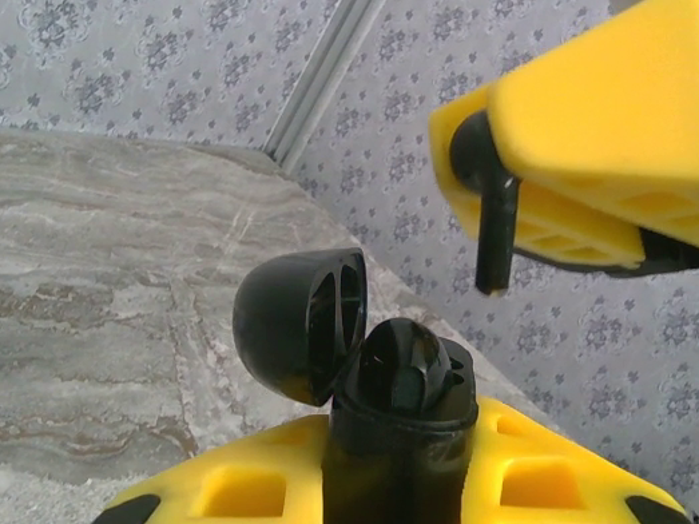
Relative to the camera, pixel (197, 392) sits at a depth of 37.3 cm.
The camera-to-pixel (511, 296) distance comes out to 67.4 cm.
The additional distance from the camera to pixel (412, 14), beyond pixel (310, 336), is 63.4 cm.
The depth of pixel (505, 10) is 63.6 cm.
